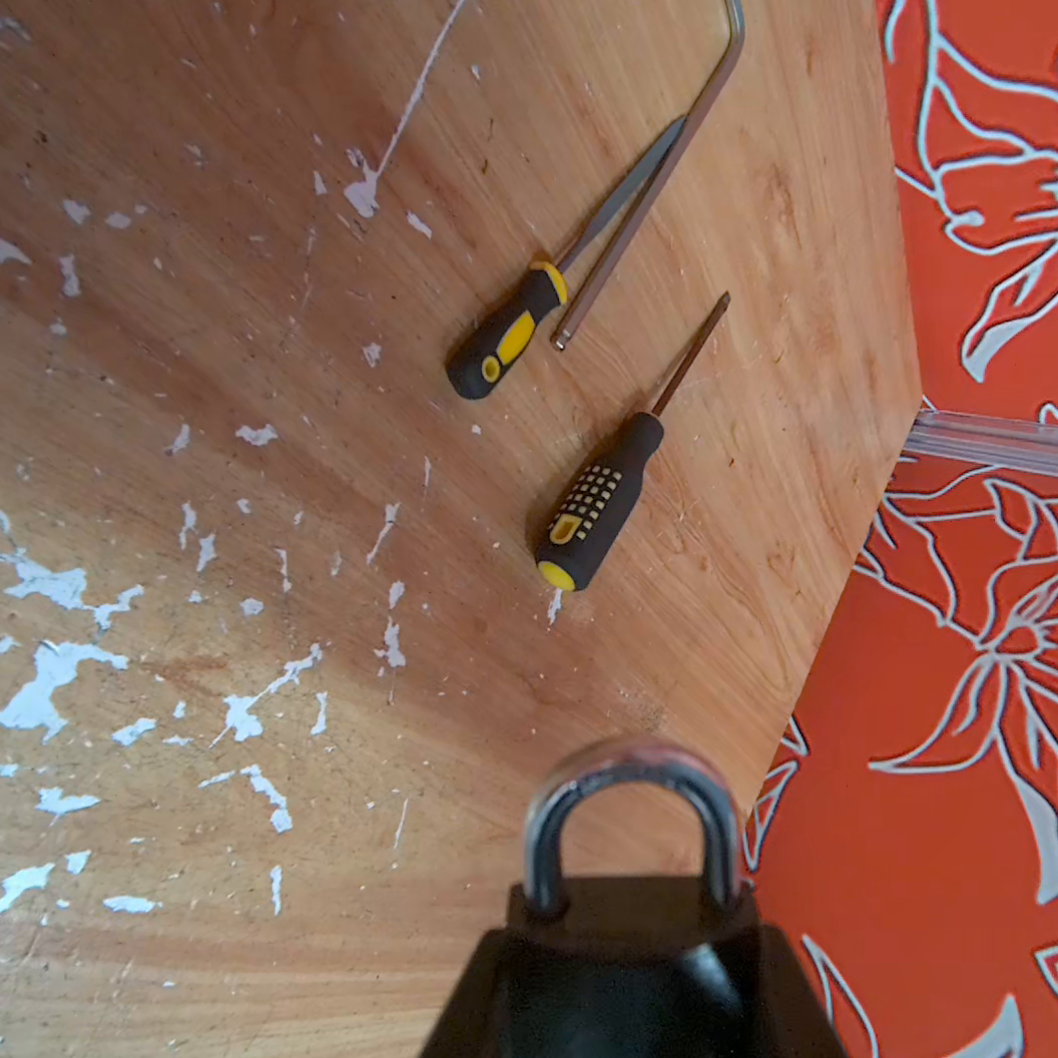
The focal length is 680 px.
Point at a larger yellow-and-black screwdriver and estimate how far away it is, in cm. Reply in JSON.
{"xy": [599, 503], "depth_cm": 29.9}
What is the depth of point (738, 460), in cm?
43.8
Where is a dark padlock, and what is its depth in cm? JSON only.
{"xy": [625, 999], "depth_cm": 8.3}
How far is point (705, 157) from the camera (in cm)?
33.5
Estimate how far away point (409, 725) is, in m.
0.275
